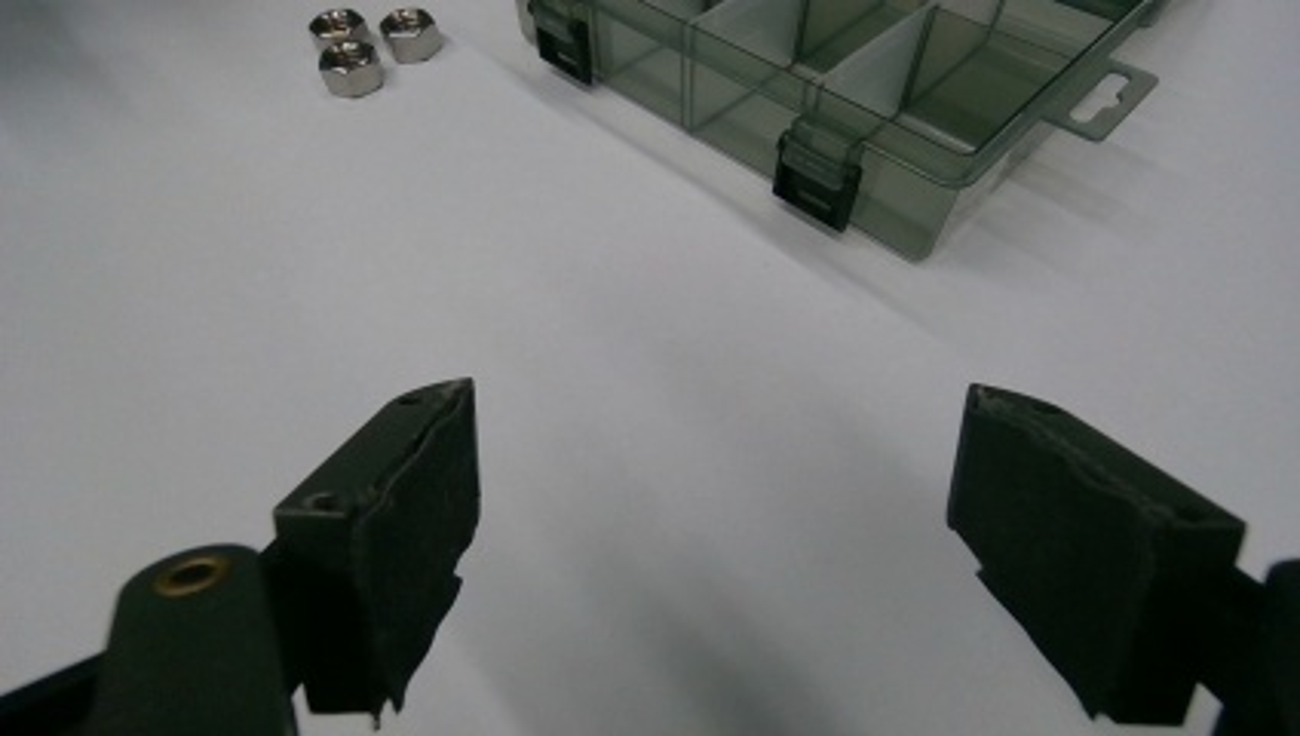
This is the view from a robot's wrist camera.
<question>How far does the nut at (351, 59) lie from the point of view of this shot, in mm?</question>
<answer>It's 268 millimetres away.</answer>
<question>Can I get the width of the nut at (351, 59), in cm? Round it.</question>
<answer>Approximately 2 centimetres.</answer>
